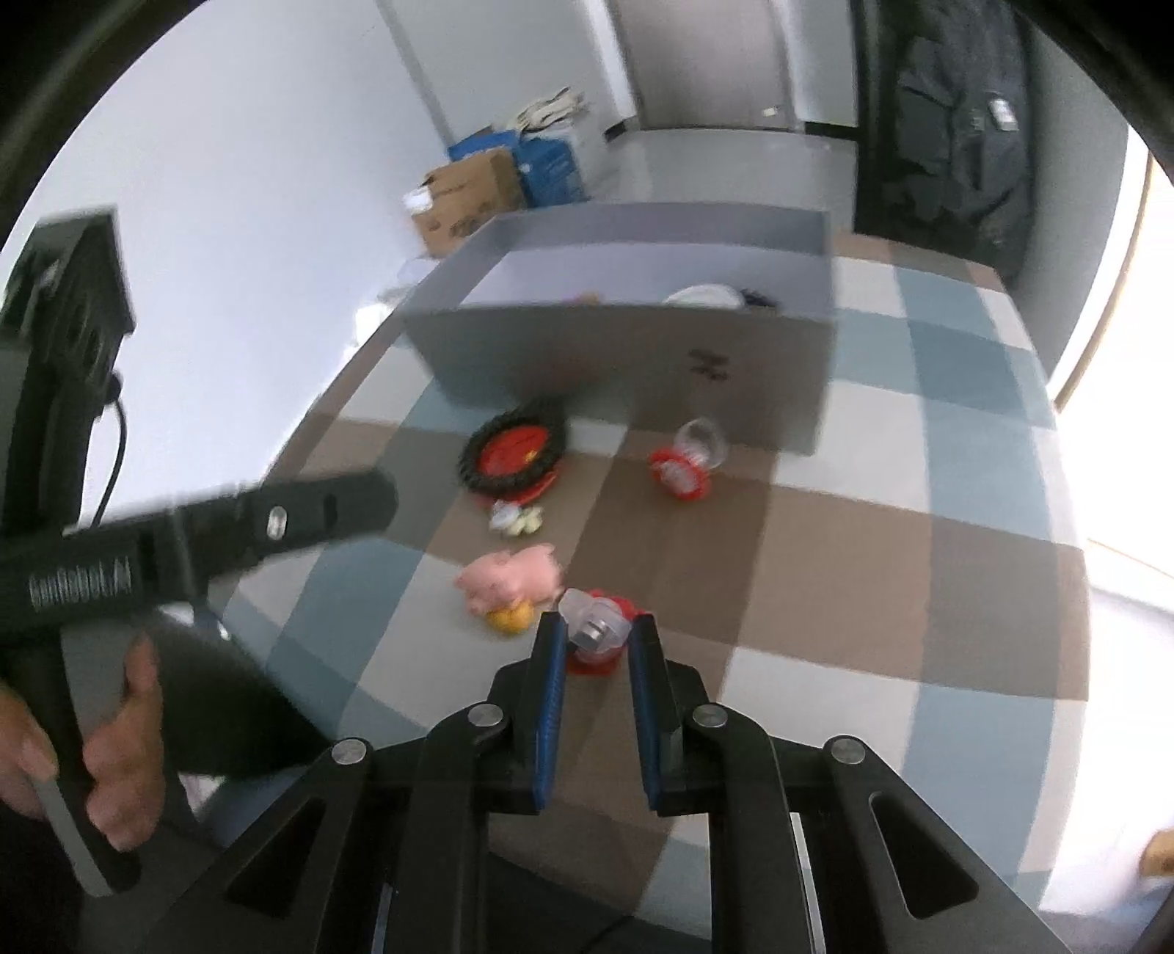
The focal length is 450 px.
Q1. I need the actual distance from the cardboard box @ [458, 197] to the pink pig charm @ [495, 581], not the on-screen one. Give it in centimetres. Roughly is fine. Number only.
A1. 113

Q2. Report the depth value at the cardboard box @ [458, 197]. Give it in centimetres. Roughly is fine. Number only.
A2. 88

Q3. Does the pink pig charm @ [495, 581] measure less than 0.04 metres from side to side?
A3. yep

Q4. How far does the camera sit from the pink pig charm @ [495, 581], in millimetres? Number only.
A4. 140

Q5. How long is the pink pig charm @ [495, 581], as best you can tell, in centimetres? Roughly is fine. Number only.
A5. 3

